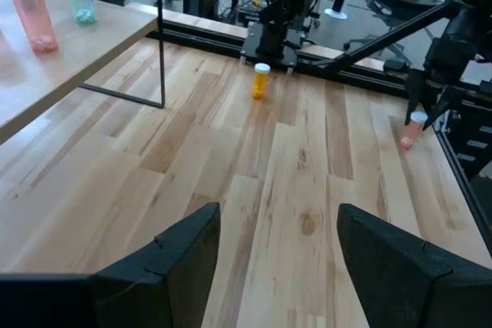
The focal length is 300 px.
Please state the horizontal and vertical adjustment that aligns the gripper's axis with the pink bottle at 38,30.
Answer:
Left by 218 millimetres, then up by 82 millimetres.
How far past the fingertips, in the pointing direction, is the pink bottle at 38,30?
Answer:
Approximately 206 millimetres.
